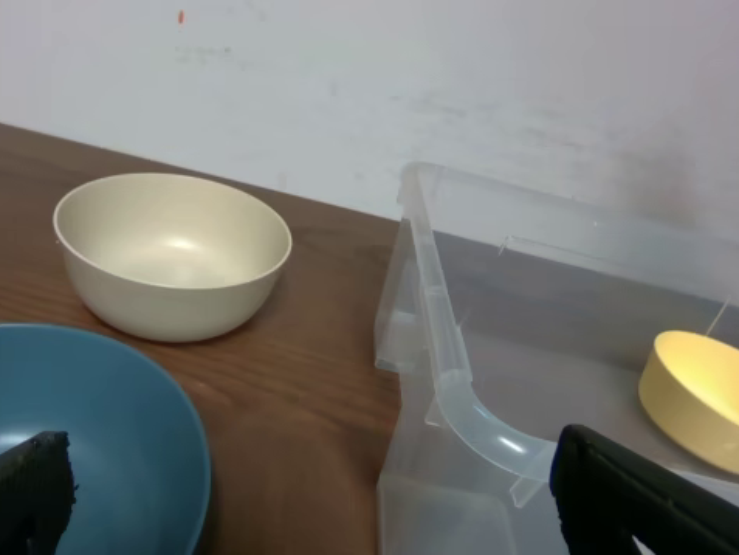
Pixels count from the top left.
**To tow the cream bowl @ (177,245) closer to the centre of the photo, which side of it should the rope be tied to, right or left?**
right

**If this photo were rotated 180 degrees, would the cream bowl @ (177,245) end up left of centre?**
no

**Which half of the photo should I crop off to keep the yellow bowl @ (699,408), right or left?**
left

**Hit the yellow bowl @ (699,408) from its left side, as seen in the image: would it move toward the picture's middle?**
no

